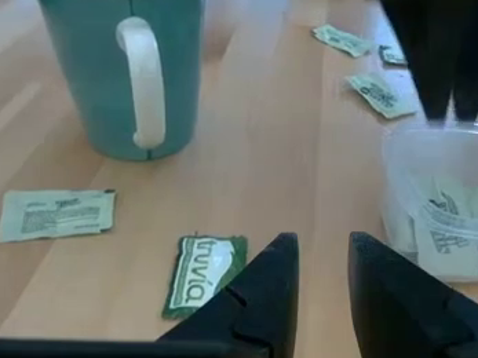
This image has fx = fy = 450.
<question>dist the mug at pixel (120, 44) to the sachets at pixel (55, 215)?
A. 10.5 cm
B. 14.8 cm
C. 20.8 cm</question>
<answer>A</answer>
